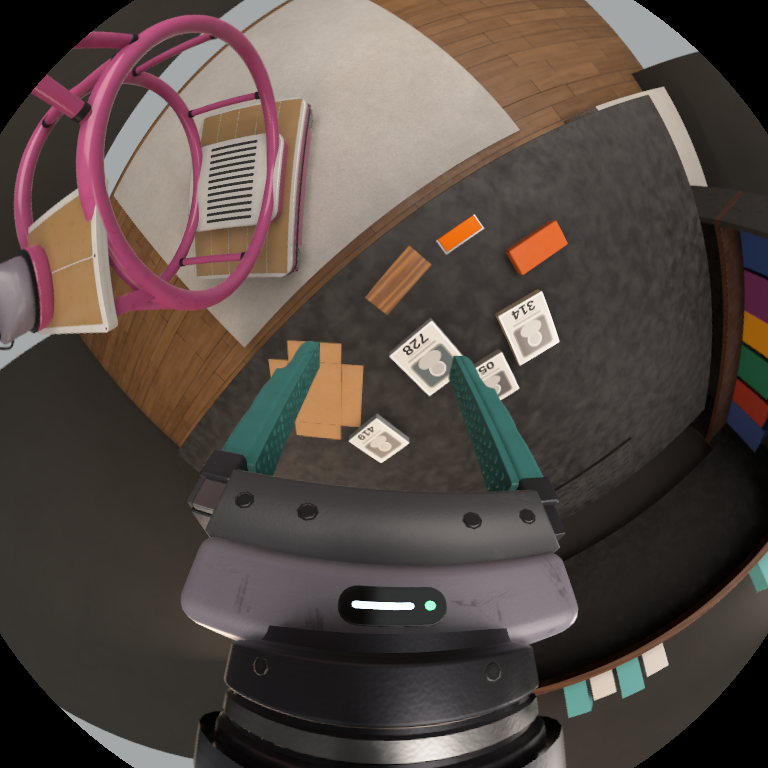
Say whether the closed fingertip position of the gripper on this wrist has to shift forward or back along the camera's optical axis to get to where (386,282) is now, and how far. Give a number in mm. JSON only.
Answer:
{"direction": "forward", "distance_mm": 359}

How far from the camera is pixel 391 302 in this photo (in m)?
0.548

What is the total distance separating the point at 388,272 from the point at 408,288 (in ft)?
0.170

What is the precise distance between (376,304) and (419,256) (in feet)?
0.432

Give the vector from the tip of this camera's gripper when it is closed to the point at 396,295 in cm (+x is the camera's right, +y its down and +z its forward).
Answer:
(2.4, -16.5, 37.2)

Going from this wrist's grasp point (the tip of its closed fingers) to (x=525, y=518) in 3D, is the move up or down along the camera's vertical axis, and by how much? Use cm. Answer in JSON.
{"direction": "down", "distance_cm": 4.7}

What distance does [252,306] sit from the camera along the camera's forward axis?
4.107 ft

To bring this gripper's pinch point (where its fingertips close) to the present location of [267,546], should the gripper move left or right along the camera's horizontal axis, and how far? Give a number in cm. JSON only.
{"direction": "left", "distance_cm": 2.4}

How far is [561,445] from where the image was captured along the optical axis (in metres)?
0.763

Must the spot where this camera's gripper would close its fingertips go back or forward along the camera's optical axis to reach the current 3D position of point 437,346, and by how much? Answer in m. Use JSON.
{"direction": "forward", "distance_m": 0.411}

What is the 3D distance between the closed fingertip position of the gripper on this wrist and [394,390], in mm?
495

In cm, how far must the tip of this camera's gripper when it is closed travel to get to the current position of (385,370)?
46.7

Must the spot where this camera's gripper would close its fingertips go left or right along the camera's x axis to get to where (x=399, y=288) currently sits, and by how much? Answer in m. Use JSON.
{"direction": "right", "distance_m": 0.030}

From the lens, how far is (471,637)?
1.09 inches

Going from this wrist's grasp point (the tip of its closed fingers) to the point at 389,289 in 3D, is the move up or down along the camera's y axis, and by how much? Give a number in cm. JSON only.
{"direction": "up", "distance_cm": 17.6}

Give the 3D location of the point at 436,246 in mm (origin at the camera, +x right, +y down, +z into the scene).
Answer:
(104, -271, 492)

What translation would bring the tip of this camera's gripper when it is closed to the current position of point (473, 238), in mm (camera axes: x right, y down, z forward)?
(178, -276, 312)

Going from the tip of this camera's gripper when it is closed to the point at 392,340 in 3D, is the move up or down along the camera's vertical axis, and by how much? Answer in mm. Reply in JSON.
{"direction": "up", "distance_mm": 80}

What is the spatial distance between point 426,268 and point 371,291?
0.394 feet

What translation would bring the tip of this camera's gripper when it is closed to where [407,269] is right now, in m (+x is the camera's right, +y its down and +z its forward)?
(0.045, -0.212, 0.345)
